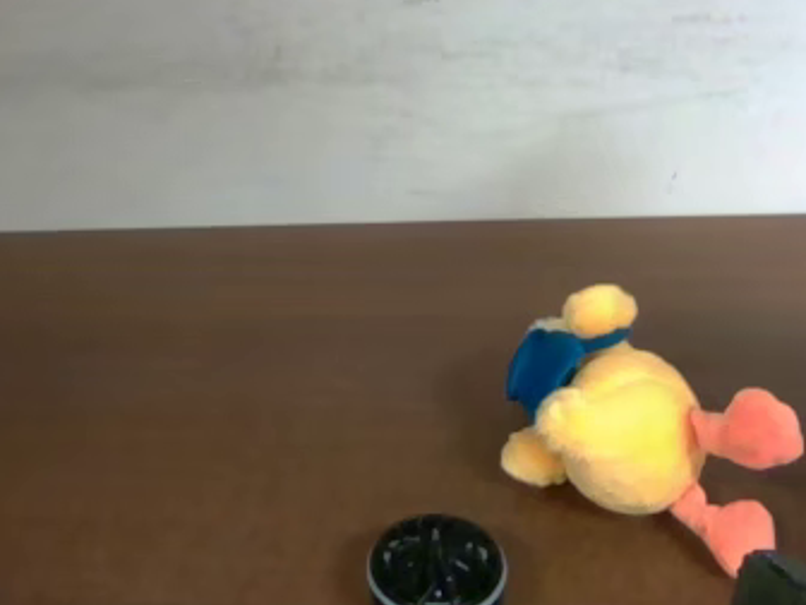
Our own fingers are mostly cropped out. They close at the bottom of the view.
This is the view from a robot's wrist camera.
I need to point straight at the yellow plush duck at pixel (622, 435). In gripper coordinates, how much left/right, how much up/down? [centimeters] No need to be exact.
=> Right 10 cm; down 10 cm
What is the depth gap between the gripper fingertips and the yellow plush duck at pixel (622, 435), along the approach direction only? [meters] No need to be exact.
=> Approx. 0.18 m
